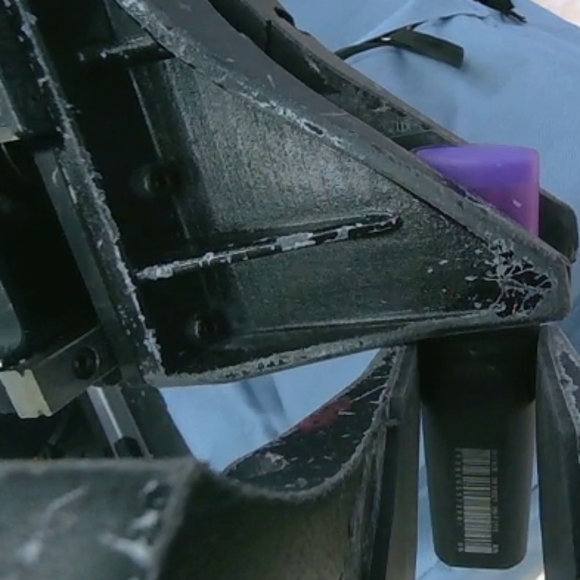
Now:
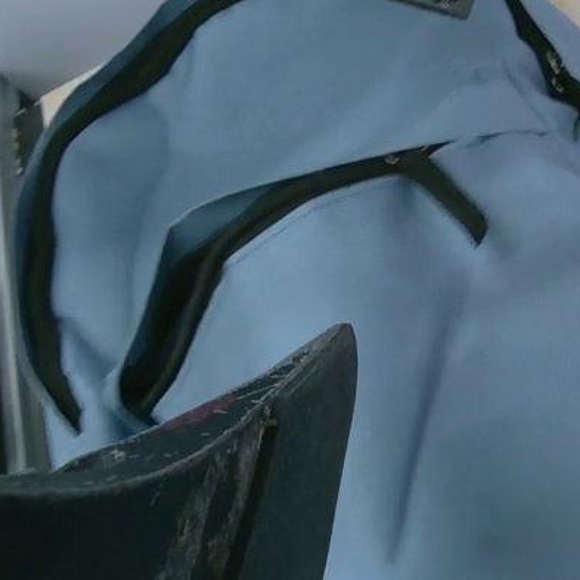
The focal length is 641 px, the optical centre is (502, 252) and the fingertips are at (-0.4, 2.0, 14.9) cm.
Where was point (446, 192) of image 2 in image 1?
[428, 47]
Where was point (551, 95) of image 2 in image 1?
[478, 2]
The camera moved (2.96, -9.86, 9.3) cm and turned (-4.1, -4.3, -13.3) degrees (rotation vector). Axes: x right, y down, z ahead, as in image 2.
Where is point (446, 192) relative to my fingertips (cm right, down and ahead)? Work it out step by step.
Match in image 1: (428, 47)
Lens distortion: small
Corrected for the turn = (428, 47) rotated by (4.1, 4.3, 13.3) degrees = (530, -10)
Parallax in y = -10 - 192 = -202 px
Pixels from centre = -10 - 252 = -262 px
Depth = (focal length * move down - pixels from centre * move ahead) / parallax = (641 * (-9.86) - (-262) * 9.3) / (-202) = (-6320.26 - (-2436.6)) / (-202) = -3883.66 / (-202) = 19.2 cm
Right of the camera = (x - centre x) * depth / focal length = (446 - 502) * 19.2 / 641 = -1.7 cm
Down from the camera = (y - centre y) * depth / focal length = (192 - 252) * 19.2 / 641 = -1.8 cm
From the fingertips = (right, down, depth) - fingertips = (-1.7, -1.8, 19.2) - (-0.4, 2.0, 14.9) = (-1.3, -3.8, 4.3) cm
Between the fingers? no
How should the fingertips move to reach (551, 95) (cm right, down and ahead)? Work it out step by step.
Match in image 1: (478, 2)
Lens distortion: small
Corrected for the turn = (478, 2) rotated by (4.1, 4.3, 13.3) degrees = (591, -46)
Parallax in y = -46 - 95 = -141 px
Pixels from centre = -46 - 252 = -298 px
Depth = (focal length * move down - pixels from centre * move ahead) / parallax = (641 * (-9.86) - (-298) * 9.3) / (-141) = (-6320.26 - (-2771.4)) / (-141) = -3548.86 / (-141) = 25.2 cm
Right of the camera = (x - centre x) * depth / focal length = (551 - 502) * 25.2 / 641 = 1.9 cm
Down from the camera = (y - centre y) * depth / focal length = (95 - 252) * 25.2 / 641 = -6.2 cm
From the fingertips = (right, down, depth) - fingertips = (1.9, -6.2, 25.2) - (-0.4, 2.0, 14.9) = (2.3, -8.2, 10.3) cm
Between the fingers? no
